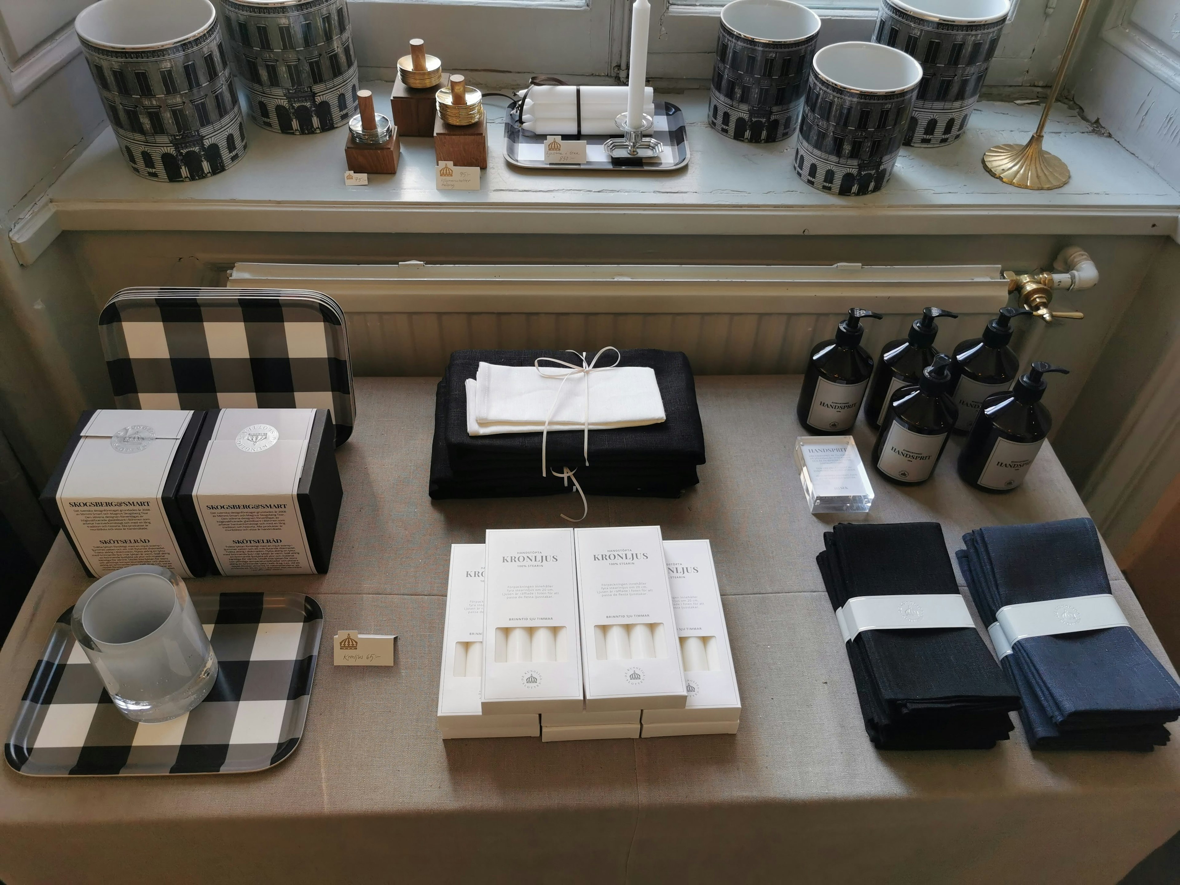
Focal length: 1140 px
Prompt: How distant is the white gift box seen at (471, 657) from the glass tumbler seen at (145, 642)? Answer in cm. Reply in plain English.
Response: The real-world distance between the glass tumbler seen at (145, 642) and the white gift box seen at (471, 657) is approximately 30 cm.

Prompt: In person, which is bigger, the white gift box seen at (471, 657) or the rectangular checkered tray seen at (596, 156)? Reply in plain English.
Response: Physically, out of the rectangular checkered tray seen at (596, 156) and the white gift box seen at (471, 657), the larger is the rectangular checkered tray.

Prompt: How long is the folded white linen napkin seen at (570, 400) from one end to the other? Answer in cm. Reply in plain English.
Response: The maximum extent of the folded white linen napkin seen at (570, 400) is roughly 22 cm.

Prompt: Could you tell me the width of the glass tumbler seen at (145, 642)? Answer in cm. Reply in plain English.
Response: The estimated width of the glass tumbler seen at (145, 642) is 11 cm.

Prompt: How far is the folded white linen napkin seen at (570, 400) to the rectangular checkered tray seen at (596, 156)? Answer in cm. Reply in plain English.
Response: Measured point to point, the folded white linen napkin seen at (570, 400) and the rectangular checkered tray seen at (596, 156) are 39 cm apart.

